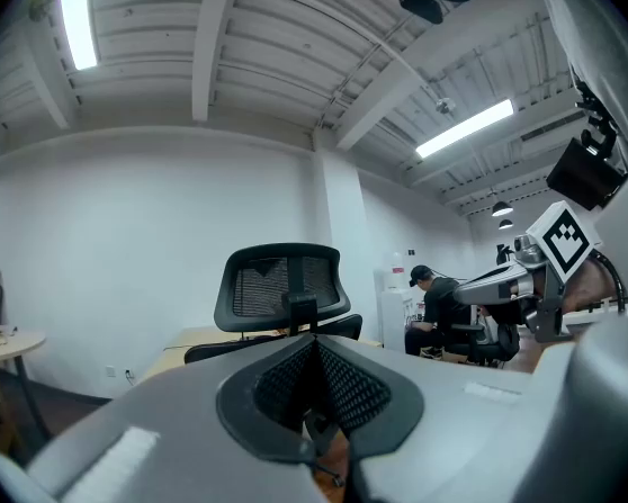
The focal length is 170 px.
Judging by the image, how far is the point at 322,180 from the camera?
1736mm

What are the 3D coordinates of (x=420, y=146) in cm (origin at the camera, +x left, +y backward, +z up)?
(-118.9, -156.5, 118.1)

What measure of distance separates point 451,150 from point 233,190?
3340 millimetres

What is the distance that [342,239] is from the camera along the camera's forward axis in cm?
165.1

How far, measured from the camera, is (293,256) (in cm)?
35.5

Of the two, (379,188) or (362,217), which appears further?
(379,188)

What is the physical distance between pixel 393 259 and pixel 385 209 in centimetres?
93.7

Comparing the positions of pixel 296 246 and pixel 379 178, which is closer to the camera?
pixel 296 246

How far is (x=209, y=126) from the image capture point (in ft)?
4.25

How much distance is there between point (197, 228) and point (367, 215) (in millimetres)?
1965

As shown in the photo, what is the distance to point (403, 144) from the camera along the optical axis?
2.23 m

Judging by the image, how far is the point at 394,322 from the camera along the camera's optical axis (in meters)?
1.68

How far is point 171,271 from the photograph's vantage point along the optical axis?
1.08 m

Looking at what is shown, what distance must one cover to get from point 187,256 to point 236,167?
3.095ft

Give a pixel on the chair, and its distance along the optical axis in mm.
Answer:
(283, 289), 337 mm

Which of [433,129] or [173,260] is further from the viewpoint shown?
[433,129]

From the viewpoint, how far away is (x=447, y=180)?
316.9 centimetres

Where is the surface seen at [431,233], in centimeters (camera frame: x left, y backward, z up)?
(-242.4, -311.2, 38.6)
